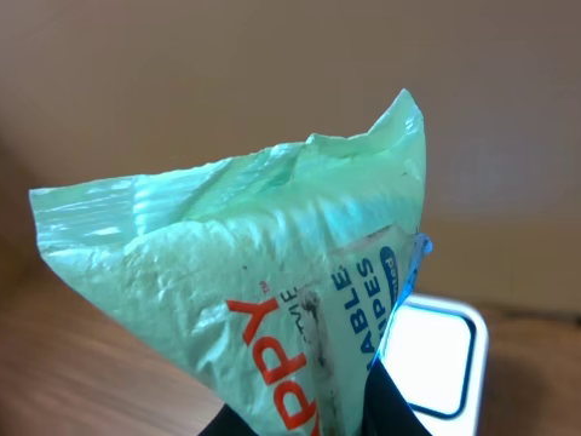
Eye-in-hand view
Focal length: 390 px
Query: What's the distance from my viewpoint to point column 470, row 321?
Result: The range from the camera to point column 470, row 321 is 305 mm.
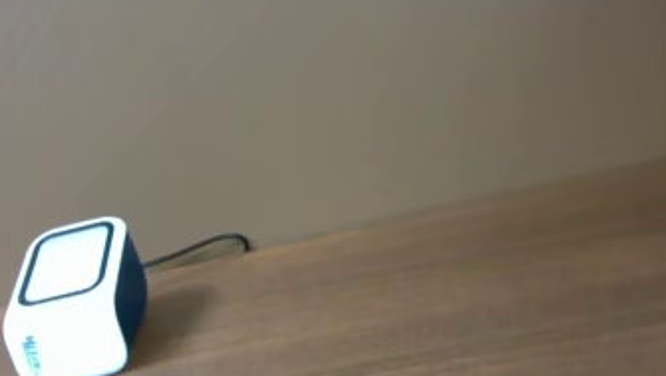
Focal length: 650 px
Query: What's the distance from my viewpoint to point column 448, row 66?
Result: The range from the camera to point column 448, row 66 is 580 mm.
